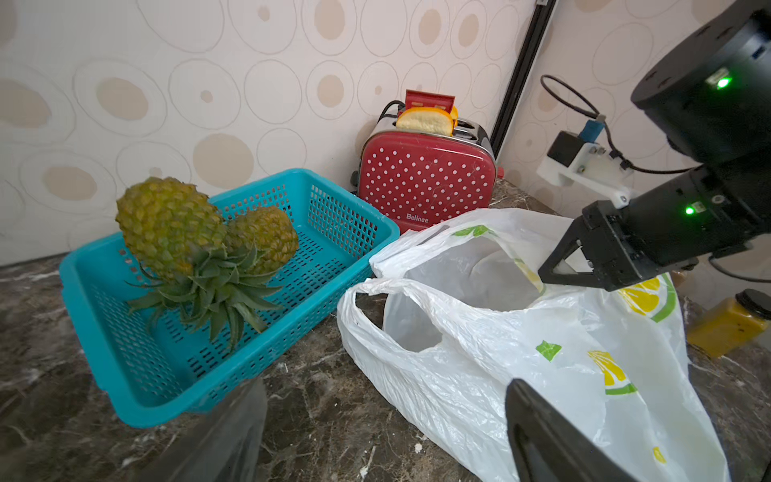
If the gripper visits the red toaster and then comes home, is the homeward part of the trip rightward as seen from the wrist camera?
Answer:
no
Suppose the lens faces north horizontally: is the pineapple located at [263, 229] more to the west or east of the image centre?
Answer:
west
Consider two statements: the pineapple is to the right of the red toaster, and the pineapple is to the left of the red toaster. Which statement holds, the second claim or the first claim?
Answer:
the second claim
Would tapping the plastic bag located at [595, 345] from the right move it closer to the middle of the image?
Answer:
yes
